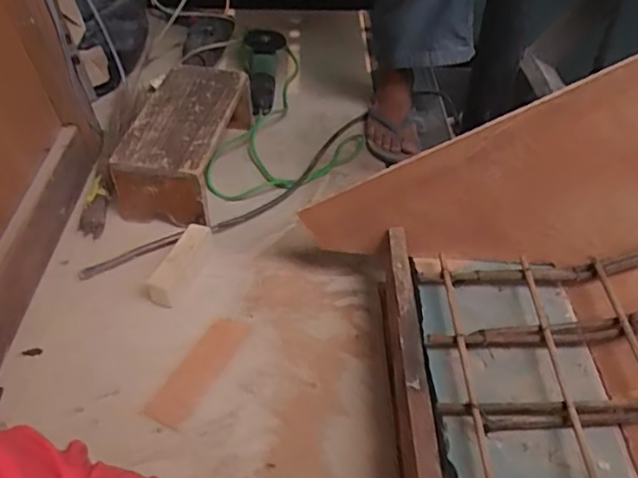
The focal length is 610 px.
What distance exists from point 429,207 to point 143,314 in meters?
0.502

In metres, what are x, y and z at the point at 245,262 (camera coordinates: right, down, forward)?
(-0.133, 0.043, 1.114)

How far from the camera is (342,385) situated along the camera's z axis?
0.943 metres

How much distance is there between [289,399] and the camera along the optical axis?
93.2 cm

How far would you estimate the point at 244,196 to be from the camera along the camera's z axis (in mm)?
1246

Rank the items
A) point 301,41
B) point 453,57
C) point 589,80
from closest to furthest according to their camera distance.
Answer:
1. point 589,80
2. point 453,57
3. point 301,41

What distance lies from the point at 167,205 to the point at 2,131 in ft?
1.014

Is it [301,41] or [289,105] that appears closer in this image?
[289,105]

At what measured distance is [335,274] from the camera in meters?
1.113

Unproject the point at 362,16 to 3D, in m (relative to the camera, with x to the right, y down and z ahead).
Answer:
(0.127, -0.643, 1.776)

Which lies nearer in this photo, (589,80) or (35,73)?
(589,80)

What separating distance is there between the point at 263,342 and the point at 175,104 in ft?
1.750

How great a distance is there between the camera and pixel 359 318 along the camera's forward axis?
41.10 inches

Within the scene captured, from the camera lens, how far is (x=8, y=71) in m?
1.076

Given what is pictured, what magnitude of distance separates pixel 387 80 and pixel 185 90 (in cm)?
51.3

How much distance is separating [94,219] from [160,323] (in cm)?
28.6

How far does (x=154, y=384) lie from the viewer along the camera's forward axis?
3.103ft

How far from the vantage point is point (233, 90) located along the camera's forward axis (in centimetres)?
123.6

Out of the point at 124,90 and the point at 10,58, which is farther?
the point at 124,90

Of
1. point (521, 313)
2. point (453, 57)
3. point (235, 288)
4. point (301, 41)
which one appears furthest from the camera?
point (301, 41)

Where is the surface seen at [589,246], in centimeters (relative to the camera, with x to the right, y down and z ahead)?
(42.1, 1.1, 95.4)

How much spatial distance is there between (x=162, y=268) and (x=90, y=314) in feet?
0.458

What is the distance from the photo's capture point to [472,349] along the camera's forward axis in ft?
2.890
